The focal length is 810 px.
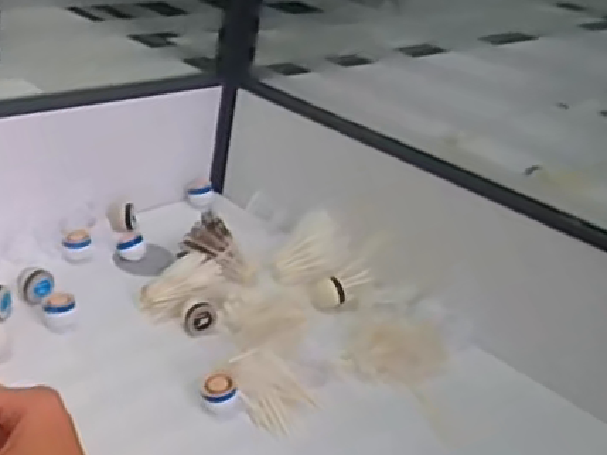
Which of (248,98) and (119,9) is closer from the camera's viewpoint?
(248,98)

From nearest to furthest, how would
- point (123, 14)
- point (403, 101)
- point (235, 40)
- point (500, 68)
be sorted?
point (500, 68) < point (403, 101) < point (235, 40) < point (123, 14)

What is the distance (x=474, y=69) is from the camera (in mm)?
642

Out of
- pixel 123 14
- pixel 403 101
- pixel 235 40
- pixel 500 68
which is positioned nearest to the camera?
pixel 500 68

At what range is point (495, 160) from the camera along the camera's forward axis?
677 mm

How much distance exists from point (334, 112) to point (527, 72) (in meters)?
0.213

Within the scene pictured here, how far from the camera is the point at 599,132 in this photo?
594mm

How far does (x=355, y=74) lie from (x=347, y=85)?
0.016m

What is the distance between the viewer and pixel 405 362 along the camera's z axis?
2.148 ft

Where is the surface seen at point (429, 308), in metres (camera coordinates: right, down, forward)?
(0.104, 0.068, 0.705)

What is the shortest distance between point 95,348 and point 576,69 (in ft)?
1.316

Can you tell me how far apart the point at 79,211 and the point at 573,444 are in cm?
46.1

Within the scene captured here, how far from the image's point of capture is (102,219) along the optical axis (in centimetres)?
75.8

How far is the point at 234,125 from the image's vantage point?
0.862 m

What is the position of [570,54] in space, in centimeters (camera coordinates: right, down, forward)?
(18.0, -11.8, 57.2)

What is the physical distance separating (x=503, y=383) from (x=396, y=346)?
0.295ft

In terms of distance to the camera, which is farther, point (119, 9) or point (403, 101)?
point (119, 9)

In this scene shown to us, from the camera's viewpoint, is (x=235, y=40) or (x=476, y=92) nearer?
(x=476, y=92)

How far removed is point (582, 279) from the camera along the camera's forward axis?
25.82 inches

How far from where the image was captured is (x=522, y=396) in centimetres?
66.7

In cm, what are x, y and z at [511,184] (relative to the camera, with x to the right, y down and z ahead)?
(16.5, -3.5, 67.7)

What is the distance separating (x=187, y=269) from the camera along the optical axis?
0.696 meters

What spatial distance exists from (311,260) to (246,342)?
0.128m
